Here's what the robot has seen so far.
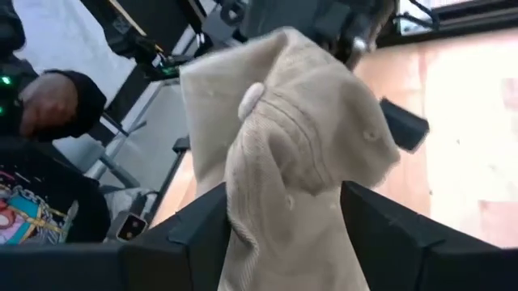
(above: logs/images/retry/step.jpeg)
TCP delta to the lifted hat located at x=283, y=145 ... Left: 0.2 cm, up: 2.1 cm and back: 0.3 cm.
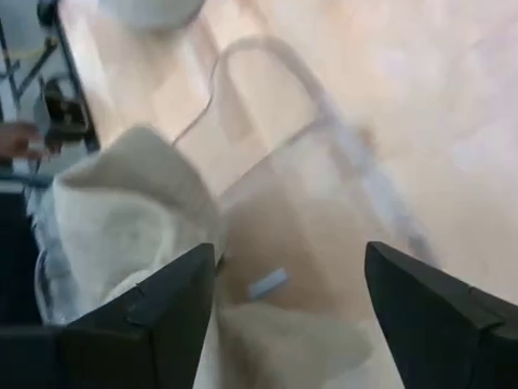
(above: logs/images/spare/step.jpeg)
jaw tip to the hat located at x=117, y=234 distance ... 12.3 cm.
